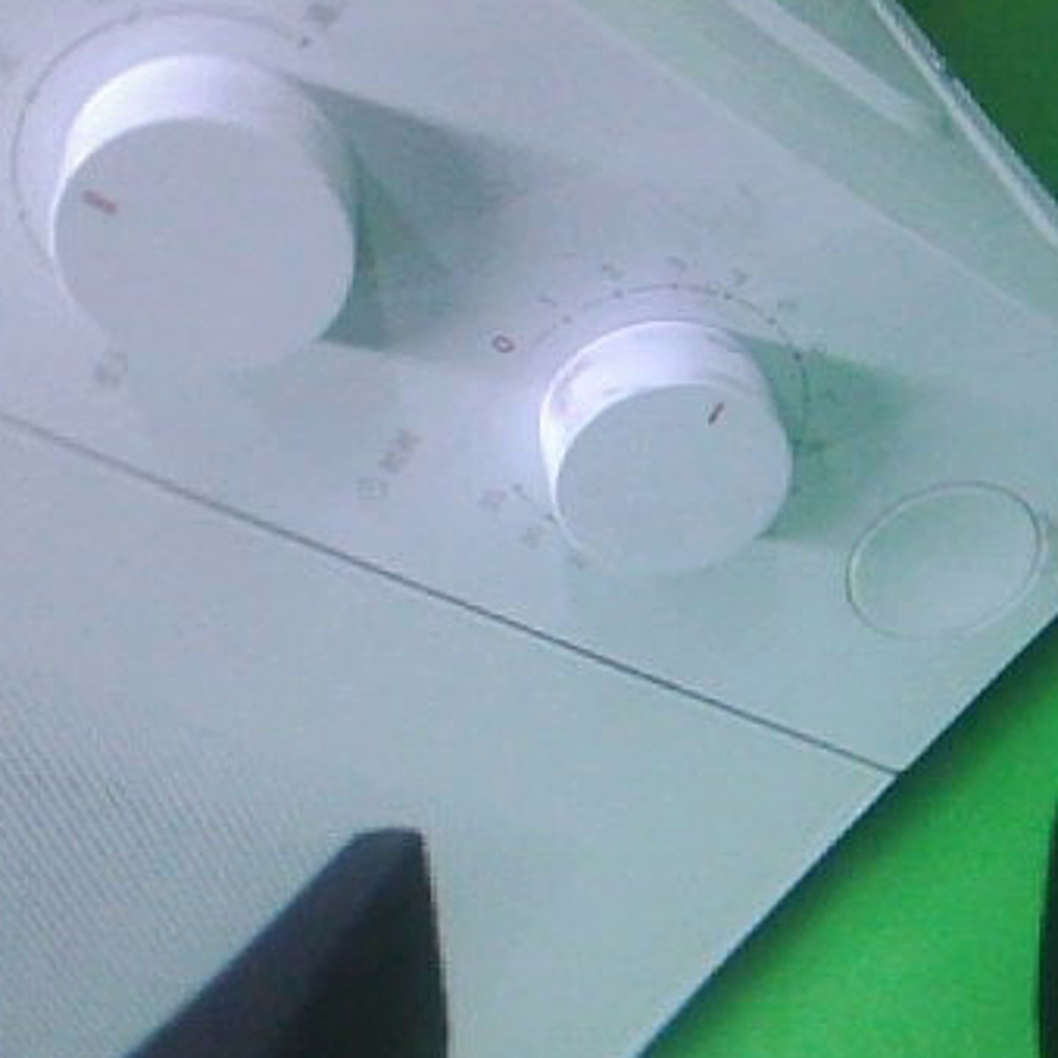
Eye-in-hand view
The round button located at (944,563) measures 3 centimetres across.
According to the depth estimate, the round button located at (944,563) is 27 centimetres from the camera.
